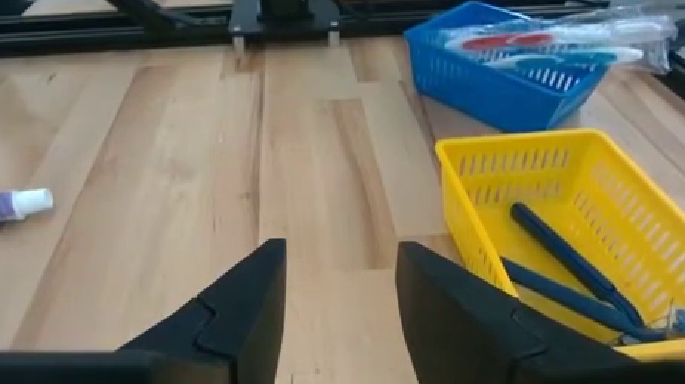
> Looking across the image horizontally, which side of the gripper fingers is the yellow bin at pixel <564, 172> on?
right
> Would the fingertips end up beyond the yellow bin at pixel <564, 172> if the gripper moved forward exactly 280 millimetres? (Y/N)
Y
